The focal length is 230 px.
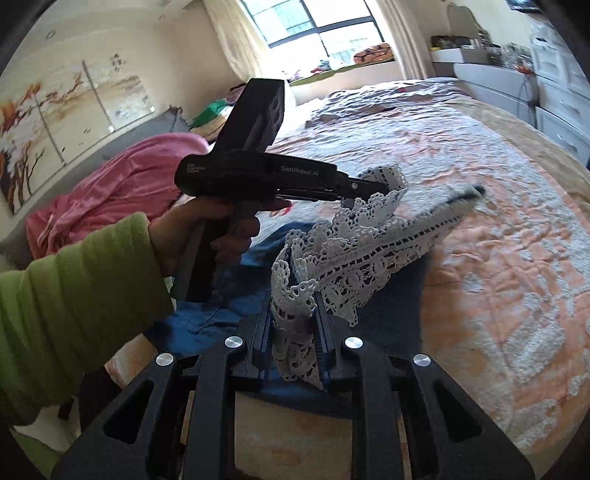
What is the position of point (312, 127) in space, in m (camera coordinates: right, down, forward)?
(0.079, -0.463, 0.822)

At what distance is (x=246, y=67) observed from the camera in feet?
6.991

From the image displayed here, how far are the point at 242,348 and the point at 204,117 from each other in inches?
98.13

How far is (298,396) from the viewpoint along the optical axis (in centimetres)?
15.0

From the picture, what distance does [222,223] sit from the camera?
17.8 centimetres

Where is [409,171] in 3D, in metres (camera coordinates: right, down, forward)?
(0.202, -0.124, 0.342)

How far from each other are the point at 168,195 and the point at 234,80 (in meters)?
2.419

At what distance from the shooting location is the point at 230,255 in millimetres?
188

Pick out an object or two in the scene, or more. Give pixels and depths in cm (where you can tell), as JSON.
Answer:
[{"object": "pink blanket", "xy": [122, 185], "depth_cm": 69.0}, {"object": "lace hem", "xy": [354, 255]}, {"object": "denim", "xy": [391, 295], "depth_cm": 18.6}, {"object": "green sleeve", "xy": [74, 266]}]

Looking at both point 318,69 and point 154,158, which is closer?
point 154,158

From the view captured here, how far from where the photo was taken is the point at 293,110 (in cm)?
150.2

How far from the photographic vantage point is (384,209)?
160mm

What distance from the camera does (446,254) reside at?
0.668 feet

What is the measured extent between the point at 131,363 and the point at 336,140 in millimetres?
713

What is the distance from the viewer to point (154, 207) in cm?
79.7

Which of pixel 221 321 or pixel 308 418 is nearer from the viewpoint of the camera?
pixel 308 418

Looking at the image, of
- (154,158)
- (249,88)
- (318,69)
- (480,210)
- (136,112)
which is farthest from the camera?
(318,69)

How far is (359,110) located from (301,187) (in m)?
0.803
